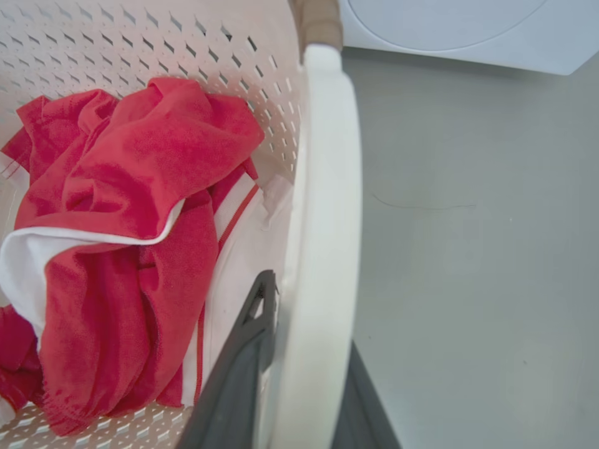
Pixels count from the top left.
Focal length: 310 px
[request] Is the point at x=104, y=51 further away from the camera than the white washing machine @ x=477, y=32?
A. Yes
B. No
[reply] B.
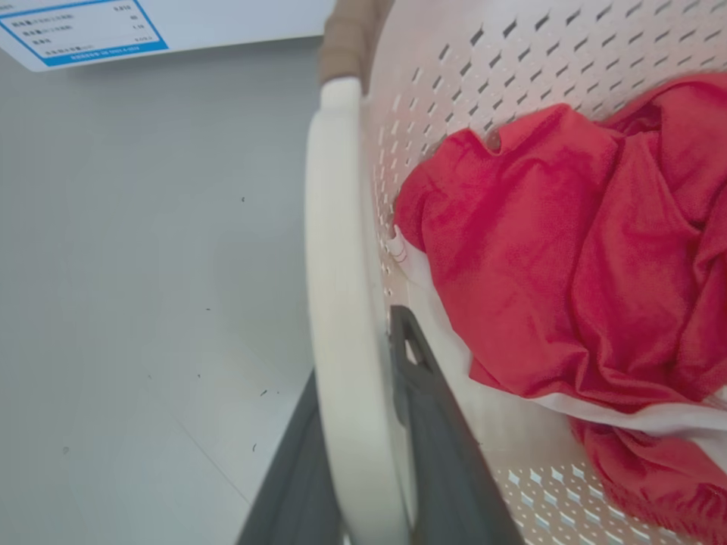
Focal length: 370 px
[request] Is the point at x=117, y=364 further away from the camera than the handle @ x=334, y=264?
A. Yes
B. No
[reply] A.
